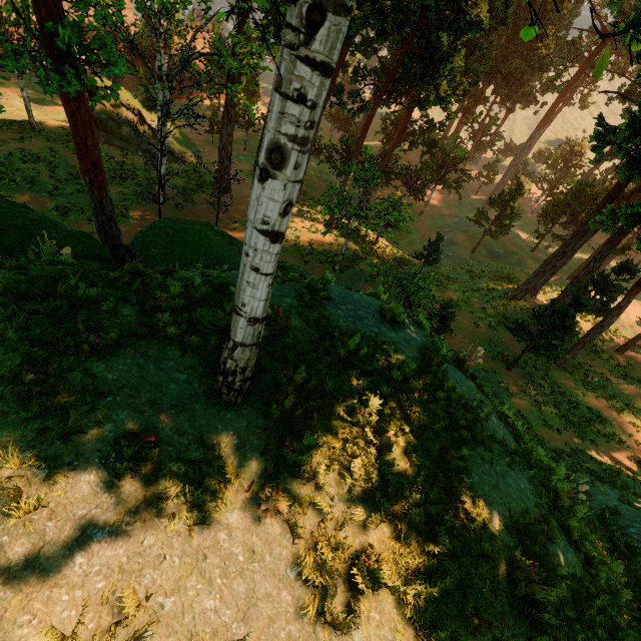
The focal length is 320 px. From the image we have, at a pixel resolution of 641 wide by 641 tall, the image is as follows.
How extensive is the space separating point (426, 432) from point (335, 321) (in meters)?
2.74

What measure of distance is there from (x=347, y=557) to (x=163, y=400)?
3.07 meters

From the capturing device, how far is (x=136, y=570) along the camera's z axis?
314cm

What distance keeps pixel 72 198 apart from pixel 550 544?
93.2 ft

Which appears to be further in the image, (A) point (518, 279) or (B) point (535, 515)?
(A) point (518, 279)

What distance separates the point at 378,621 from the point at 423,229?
41.7 meters

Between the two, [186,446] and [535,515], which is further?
[535,515]

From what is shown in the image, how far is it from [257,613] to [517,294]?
92.6ft

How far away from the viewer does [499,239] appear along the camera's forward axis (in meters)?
39.3

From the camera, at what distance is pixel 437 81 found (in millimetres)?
21094

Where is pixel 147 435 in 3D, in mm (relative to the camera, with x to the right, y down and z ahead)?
(-2155, 1431, 3998)

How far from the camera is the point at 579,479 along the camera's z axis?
13383 millimetres

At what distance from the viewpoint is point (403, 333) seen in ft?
24.6

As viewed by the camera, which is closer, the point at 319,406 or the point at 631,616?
the point at 319,406

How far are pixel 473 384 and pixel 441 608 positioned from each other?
505 centimetres

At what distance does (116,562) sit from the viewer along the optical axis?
3.10 meters

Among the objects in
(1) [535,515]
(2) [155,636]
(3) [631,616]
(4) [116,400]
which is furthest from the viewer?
(3) [631,616]

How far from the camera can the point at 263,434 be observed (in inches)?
176

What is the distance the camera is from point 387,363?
643 cm

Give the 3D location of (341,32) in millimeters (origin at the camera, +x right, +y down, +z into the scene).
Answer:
(137, -1920, 2137)

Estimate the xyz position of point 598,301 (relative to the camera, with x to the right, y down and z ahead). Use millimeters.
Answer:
(19010, -1267, 21922)

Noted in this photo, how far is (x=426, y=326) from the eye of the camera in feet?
28.0

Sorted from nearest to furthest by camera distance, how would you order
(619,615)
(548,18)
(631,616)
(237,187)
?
1. (619,615)
2. (631,616)
3. (237,187)
4. (548,18)
